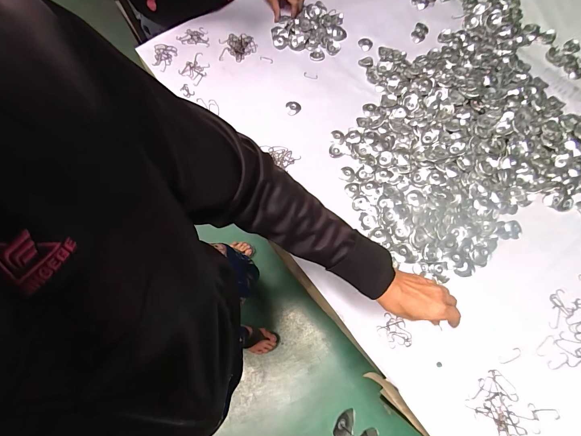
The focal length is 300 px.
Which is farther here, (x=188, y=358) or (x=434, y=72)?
(x=434, y=72)

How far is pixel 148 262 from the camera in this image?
0.19 m

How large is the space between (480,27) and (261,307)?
1189 millimetres

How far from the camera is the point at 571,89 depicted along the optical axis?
0.71 m

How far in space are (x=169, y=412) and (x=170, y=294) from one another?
0.324ft

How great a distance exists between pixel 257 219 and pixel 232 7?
2.415ft

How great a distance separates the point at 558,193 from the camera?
0.61 metres

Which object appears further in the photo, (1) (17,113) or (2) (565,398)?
(2) (565,398)

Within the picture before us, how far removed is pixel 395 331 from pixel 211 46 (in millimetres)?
781

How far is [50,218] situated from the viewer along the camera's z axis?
14.5 centimetres

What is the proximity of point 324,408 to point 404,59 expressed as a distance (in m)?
1.20

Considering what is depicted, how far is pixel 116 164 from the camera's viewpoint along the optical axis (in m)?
0.15

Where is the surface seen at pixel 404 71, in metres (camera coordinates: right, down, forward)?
(0.272, -0.352, 0.717)

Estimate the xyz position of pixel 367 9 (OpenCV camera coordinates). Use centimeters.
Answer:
(20.7, -56.3, 81.0)

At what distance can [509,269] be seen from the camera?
1.828 ft

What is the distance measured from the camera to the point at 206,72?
742 millimetres

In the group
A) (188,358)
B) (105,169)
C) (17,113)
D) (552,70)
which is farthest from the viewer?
(552,70)

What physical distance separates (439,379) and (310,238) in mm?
365

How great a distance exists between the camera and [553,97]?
2.266 feet

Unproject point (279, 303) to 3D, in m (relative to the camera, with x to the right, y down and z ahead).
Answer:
(-0.046, 0.368, 1.280)

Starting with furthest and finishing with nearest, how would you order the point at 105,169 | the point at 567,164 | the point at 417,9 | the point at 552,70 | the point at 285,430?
1. the point at 285,430
2. the point at 417,9
3. the point at 552,70
4. the point at 567,164
5. the point at 105,169

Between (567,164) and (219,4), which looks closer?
(567,164)

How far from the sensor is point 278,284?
1305 millimetres
